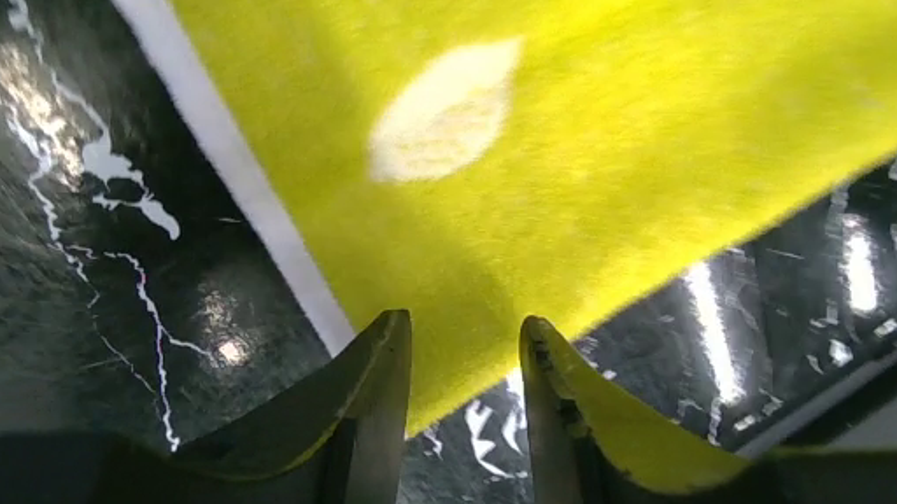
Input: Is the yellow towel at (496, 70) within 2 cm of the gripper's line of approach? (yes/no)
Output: No.
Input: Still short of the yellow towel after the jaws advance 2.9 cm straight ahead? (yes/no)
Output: Yes.
